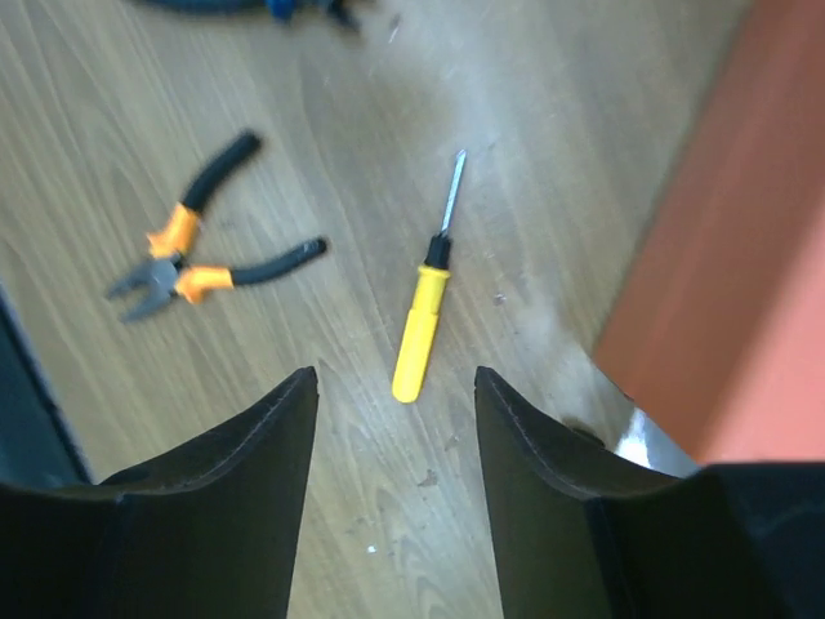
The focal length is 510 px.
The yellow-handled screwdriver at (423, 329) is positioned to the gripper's right.
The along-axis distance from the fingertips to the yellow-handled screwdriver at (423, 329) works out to 9.8 cm.
